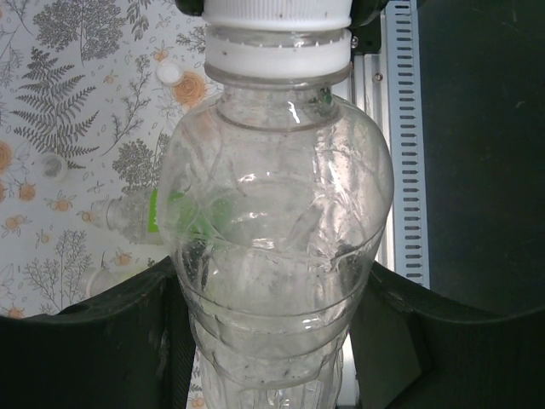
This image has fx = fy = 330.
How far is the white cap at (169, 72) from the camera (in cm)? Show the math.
Physical size ≈ 2.9 cm
Edge pixels: (161, 81), (178, 64)
Apparent size = √((178 − 161)² + (81 − 64)²) = 24 px
Distance = focal length × physical size ÷ apparent size = 330 × 2.9 ÷ 24 = 39.9 cm
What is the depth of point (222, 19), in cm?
6.4
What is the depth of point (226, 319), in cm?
8.0
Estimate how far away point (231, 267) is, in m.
0.075
